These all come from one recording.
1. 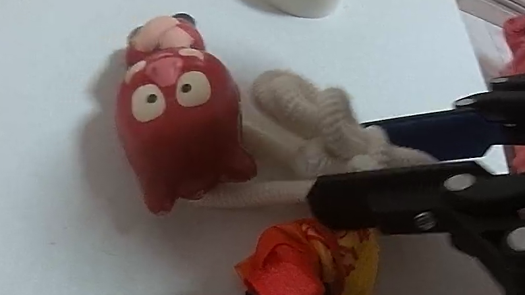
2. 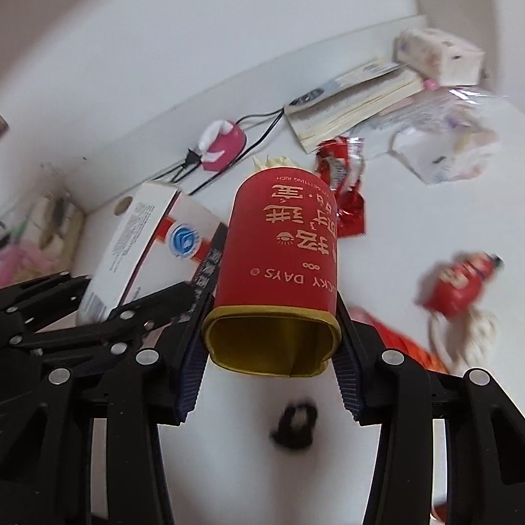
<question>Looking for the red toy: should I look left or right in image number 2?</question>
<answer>right</answer>
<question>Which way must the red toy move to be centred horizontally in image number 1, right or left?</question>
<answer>right</answer>
